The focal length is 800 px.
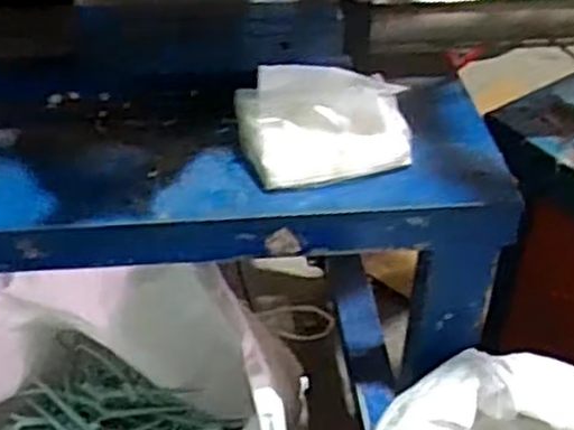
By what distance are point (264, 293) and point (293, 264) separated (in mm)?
76

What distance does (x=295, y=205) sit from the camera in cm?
61.0

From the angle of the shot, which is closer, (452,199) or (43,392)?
(452,199)

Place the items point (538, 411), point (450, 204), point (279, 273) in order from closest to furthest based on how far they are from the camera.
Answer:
point (450, 204) < point (538, 411) < point (279, 273)

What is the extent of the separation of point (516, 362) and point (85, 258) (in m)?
0.378

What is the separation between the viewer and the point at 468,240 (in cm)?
61.4

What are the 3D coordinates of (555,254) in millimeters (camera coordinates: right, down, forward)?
(291, 43, 873)

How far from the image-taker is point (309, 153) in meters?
0.602

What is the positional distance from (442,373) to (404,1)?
0.320 meters

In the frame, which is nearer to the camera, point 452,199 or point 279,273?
point 452,199

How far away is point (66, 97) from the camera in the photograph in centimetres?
67.6

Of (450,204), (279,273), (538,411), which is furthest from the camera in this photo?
(279,273)

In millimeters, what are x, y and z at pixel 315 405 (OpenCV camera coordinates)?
(45, 301, 1265)

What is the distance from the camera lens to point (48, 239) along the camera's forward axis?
1.913ft

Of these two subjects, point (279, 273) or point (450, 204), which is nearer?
point (450, 204)

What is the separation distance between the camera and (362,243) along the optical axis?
0.613 metres

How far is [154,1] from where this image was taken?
0.686 m

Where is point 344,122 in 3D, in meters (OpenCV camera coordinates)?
(0.043, -0.069, 0.602)

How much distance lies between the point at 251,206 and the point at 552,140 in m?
0.354

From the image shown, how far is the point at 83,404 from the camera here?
0.899 metres

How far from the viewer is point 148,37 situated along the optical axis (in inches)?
27.30

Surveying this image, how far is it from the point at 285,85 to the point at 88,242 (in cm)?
18.6

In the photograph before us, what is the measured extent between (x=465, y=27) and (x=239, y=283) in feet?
2.185
